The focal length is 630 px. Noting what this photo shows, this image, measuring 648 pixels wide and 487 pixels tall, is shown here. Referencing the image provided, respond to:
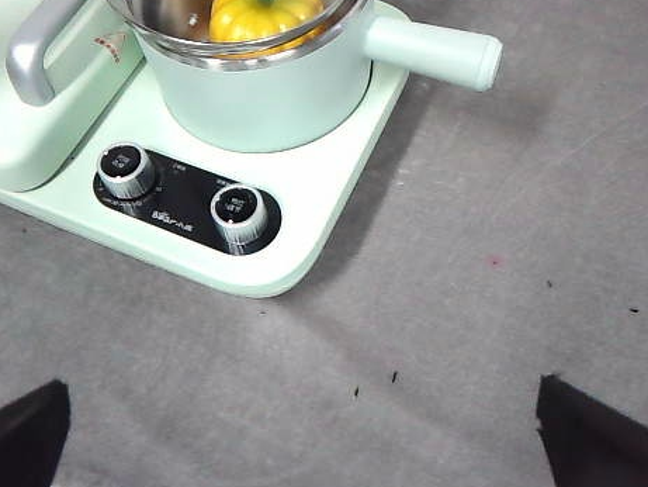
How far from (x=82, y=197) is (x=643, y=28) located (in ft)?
1.513

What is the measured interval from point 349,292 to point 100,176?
18.1 centimetres

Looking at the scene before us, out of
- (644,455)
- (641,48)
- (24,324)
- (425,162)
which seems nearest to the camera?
(644,455)

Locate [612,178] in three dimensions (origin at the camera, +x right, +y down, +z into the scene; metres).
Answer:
(0.207, -0.047, 0.467)

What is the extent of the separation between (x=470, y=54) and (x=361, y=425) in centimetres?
23.3

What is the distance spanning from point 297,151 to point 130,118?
0.126 m

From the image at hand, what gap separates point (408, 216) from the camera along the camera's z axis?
18.17 inches

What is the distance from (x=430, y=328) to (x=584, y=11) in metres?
0.318

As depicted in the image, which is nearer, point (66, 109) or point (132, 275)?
point (66, 109)

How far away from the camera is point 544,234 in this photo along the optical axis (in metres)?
0.448

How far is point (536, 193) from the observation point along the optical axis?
0.464 m

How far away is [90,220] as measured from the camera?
41.1 centimetres

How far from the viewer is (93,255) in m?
0.460

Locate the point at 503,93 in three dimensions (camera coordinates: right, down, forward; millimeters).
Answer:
(142, -119, 510)

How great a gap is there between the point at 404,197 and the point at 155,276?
19.0 centimetres

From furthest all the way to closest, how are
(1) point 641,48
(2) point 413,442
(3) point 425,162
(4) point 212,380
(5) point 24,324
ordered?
(1) point 641,48 → (3) point 425,162 → (5) point 24,324 → (4) point 212,380 → (2) point 413,442

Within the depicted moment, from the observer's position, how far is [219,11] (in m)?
0.426

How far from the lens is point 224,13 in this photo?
0.423 meters

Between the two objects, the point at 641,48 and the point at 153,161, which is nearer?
the point at 153,161

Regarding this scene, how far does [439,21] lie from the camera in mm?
551

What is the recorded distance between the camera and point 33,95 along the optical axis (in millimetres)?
407

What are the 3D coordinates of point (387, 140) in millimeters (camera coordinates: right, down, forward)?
(49, -81, 495)

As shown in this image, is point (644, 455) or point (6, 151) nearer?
point (644, 455)
